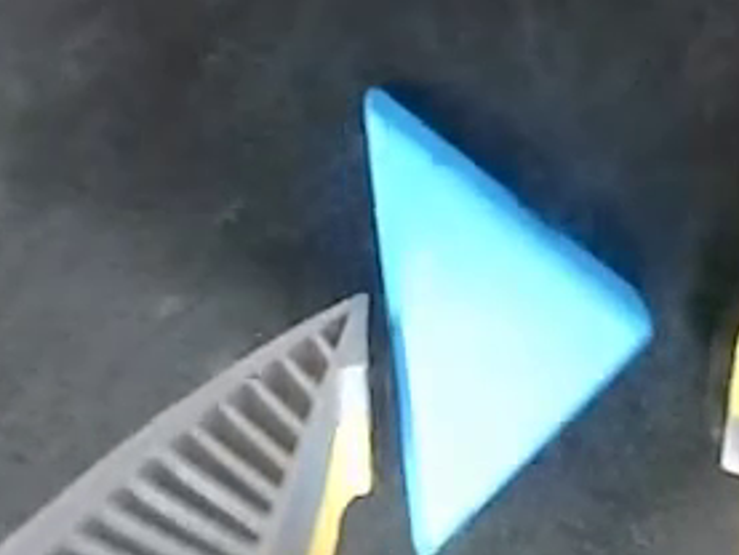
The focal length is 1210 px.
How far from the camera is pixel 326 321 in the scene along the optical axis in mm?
119

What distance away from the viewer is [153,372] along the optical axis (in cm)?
12.8

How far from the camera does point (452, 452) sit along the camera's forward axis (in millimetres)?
123

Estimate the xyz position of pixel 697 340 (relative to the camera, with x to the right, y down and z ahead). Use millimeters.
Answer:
(34, 6, 123)

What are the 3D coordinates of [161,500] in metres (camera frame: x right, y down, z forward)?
(-0.016, 0.017, 0.098)

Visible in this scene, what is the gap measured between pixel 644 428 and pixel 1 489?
0.069 meters

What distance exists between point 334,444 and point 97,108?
0.123 feet

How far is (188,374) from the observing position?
12.8cm

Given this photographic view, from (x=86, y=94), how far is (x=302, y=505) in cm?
4.2

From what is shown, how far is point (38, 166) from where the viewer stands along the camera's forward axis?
4.56 inches

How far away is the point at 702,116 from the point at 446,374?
3.5 centimetres

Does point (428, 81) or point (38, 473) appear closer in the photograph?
point (428, 81)

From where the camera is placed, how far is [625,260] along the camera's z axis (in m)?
0.119

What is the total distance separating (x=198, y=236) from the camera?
4.69 inches

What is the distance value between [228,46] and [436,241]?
0.086 ft

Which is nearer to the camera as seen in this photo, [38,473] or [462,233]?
[462,233]

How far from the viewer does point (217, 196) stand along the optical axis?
117 mm

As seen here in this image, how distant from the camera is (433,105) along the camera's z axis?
0.365 ft

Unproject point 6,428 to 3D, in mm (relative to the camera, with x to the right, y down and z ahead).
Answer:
(-38, 15, 132)

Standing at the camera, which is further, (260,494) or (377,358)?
(377,358)

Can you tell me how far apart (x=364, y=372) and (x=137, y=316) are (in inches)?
0.94
